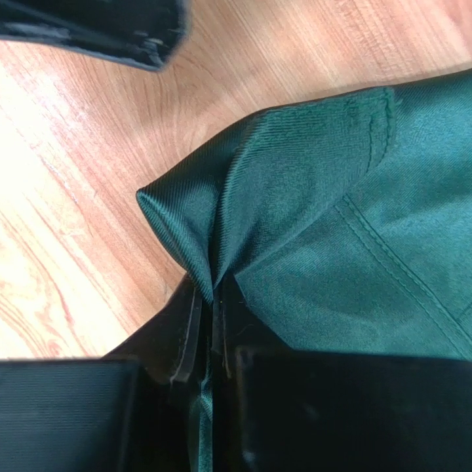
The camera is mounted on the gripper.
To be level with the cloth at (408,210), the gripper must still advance 2.5 centimeters.
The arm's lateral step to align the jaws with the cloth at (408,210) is 7.6 centimeters to the right.
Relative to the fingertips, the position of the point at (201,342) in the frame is lower.
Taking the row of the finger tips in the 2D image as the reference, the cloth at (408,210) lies above it.
